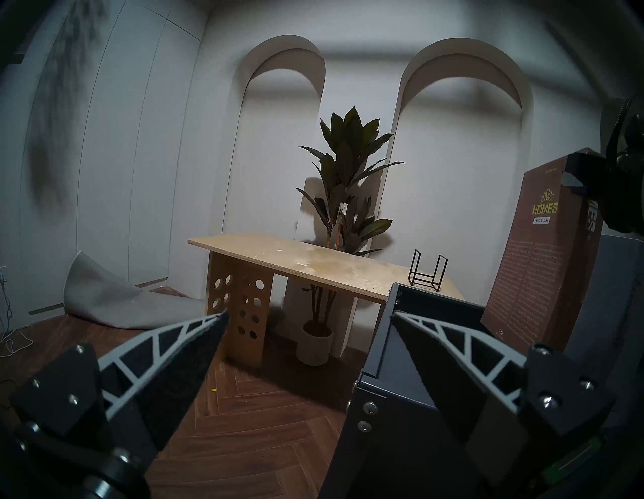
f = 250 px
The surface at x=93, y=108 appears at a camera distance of 120.8 centimeters.
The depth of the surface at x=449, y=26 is 120.8 centimeters.
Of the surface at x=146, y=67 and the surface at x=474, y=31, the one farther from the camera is the surface at x=146, y=67.
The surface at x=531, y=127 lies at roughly 114.1 centimeters from the camera.
